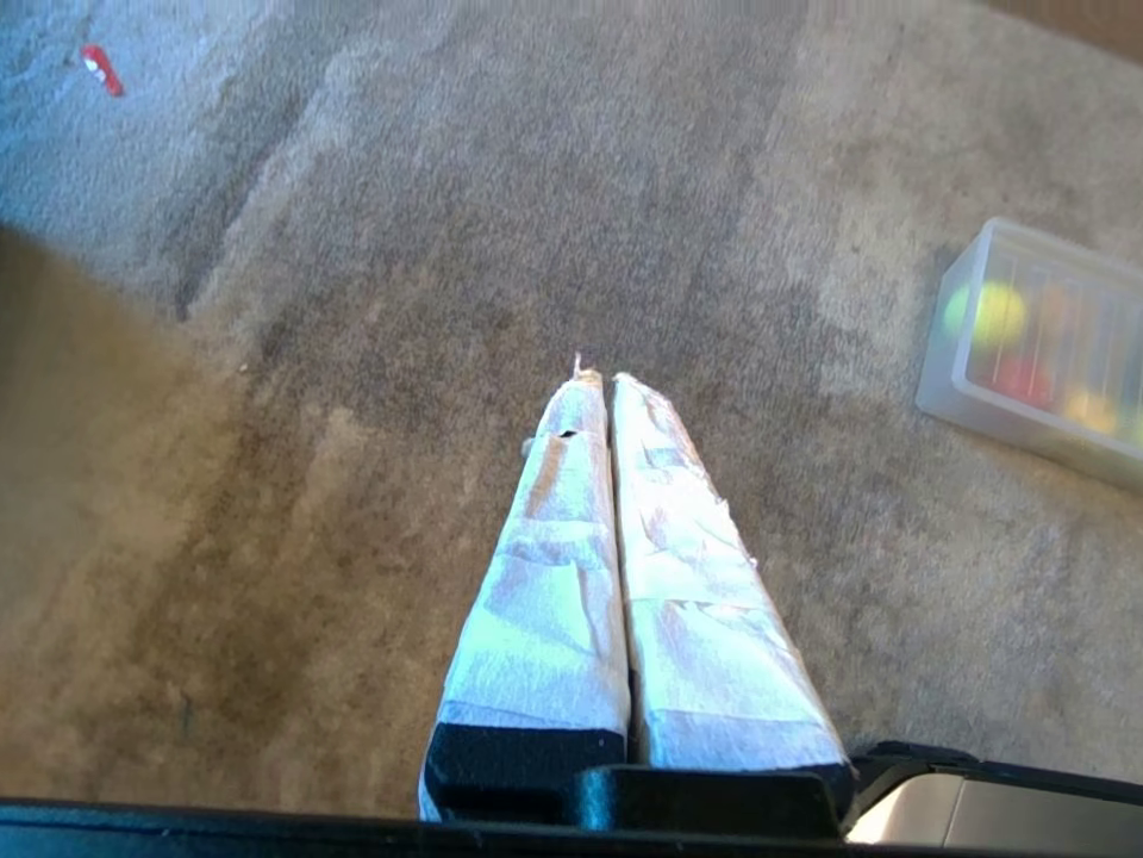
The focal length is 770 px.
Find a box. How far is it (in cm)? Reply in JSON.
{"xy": [1056, 440], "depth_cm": 69.3}
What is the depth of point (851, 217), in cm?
78.4
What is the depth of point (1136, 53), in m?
0.885
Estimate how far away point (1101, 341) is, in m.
0.717
